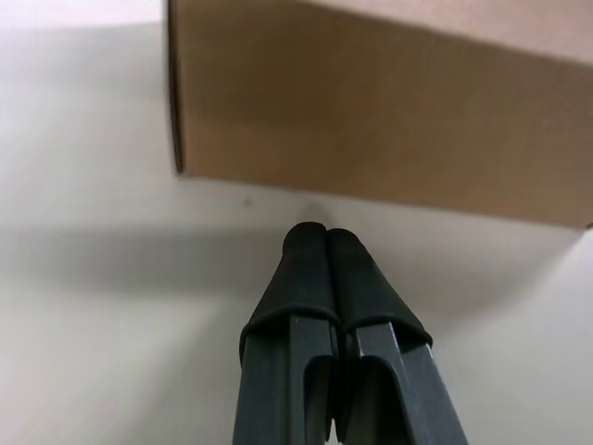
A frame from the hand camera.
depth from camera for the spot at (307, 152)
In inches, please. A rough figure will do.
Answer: 4 inches
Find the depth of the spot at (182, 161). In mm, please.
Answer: 106 millimetres
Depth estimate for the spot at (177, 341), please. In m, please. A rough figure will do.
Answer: 0.09 metres
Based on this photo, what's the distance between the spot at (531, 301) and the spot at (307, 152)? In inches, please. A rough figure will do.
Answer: 3 inches
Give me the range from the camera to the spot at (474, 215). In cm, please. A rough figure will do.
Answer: 12 centimetres
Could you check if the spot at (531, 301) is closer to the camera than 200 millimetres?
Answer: Yep
